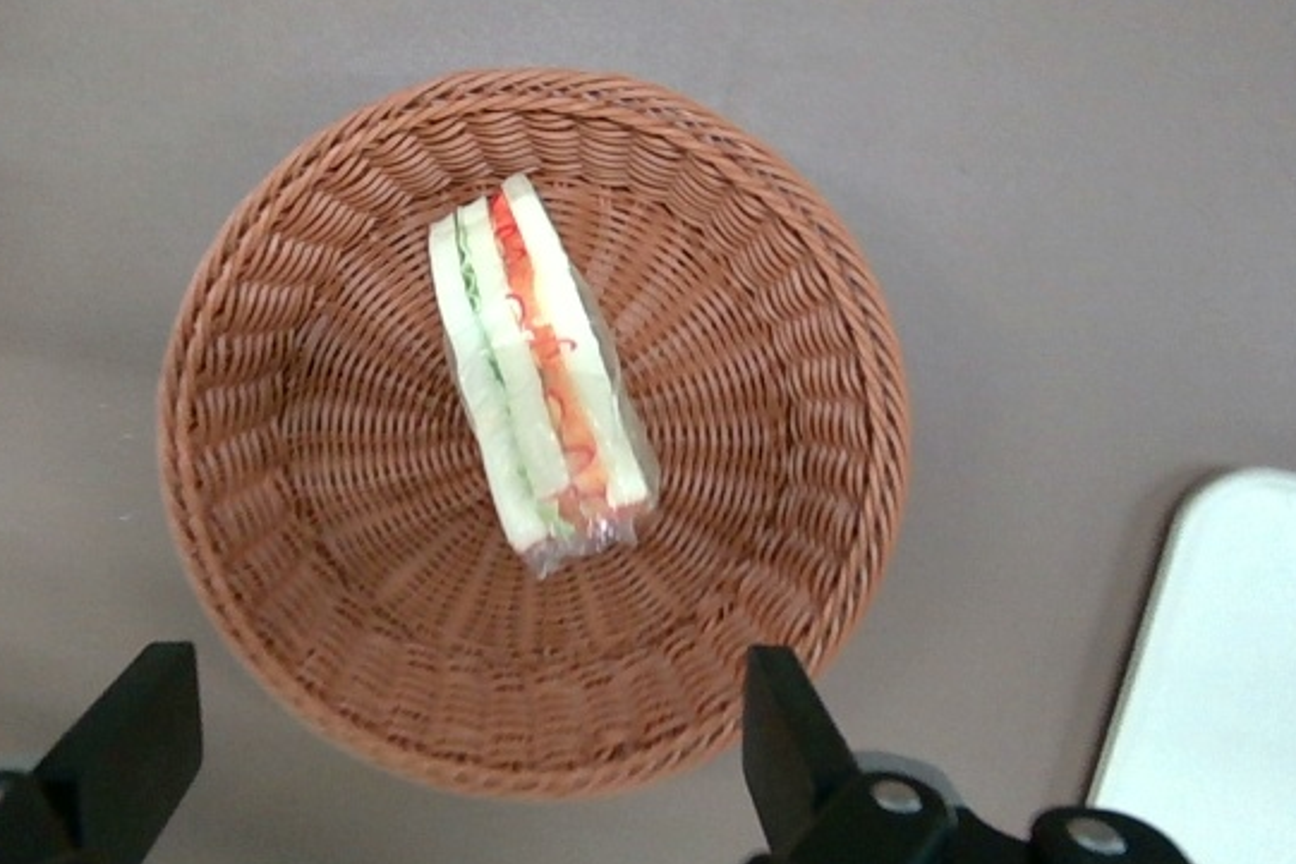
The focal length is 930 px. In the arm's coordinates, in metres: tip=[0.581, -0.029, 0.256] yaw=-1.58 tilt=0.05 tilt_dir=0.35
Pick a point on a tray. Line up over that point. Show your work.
Tray: pixel (1225, 709)
Going straight down, the gripper lands at: (514, 478)
Offset right in the picture ~ 0.322 m
Offset up in the picture ~ -0.146 m
Picture right, in the arm's axes = (cos(yaw), sin(yaw)) = (cos(-1.58), sin(-1.58)) = (-0.009, -1.000)
Picture up, in the arm's axes = (-sin(yaw), cos(yaw)) = (1.000, -0.009)
Move = offset right * picture right + offset up * picture up = 0.322 * (-0.009, -1.000) + (-0.146) * (1.000, -0.009) = (-0.149, -0.321) m
New position = tip + move = (0.581, -0.029) + (-0.149, -0.321) = (0.432, -0.350) m
Length of the move = sqrt((-0.149)**2 + (-0.321)**2) = 0.354 m
Already lined up (within 0.02 m)? 0.354 >= 0.02, so no
